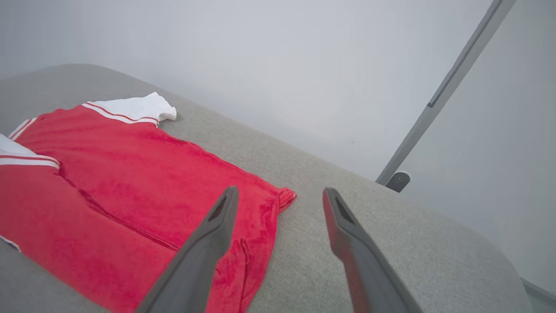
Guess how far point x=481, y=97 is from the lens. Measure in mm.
406 millimetres
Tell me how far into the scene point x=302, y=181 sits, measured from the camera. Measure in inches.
13.6 inches
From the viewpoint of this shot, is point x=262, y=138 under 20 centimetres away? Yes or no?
no
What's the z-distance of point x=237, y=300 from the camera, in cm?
19.6 centimetres
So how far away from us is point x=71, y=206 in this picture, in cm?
23.3 centimetres
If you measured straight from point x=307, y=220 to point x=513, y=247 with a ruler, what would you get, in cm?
68.8 centimetres
